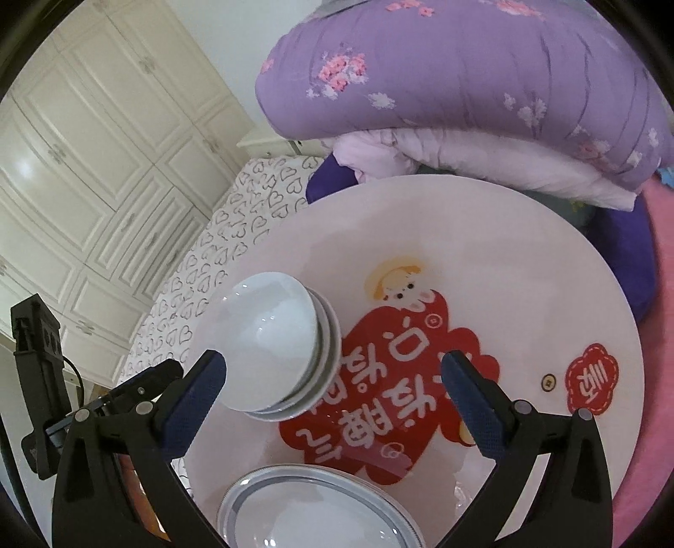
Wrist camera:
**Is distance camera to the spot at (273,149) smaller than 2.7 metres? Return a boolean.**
True

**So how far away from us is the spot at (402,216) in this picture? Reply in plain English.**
It's roughly 0.317 metres from the lens.

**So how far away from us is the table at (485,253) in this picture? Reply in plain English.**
Around 0.248 metres.

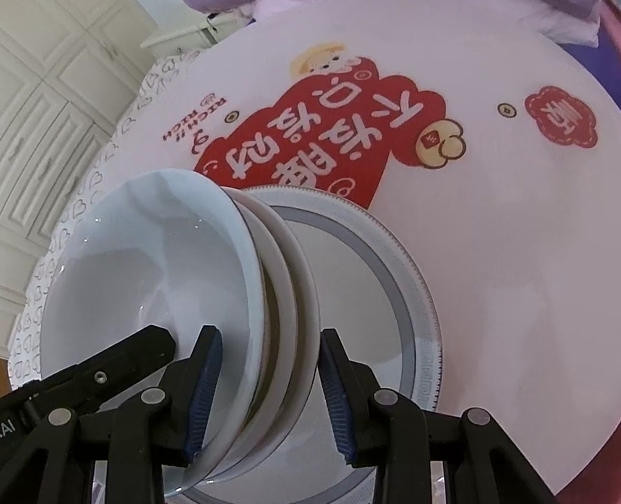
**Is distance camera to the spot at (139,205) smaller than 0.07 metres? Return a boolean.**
False

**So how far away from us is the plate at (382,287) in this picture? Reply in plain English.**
It's roughly 0.156 metres from the lens.

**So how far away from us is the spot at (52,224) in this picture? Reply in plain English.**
Around 1.331 metres.

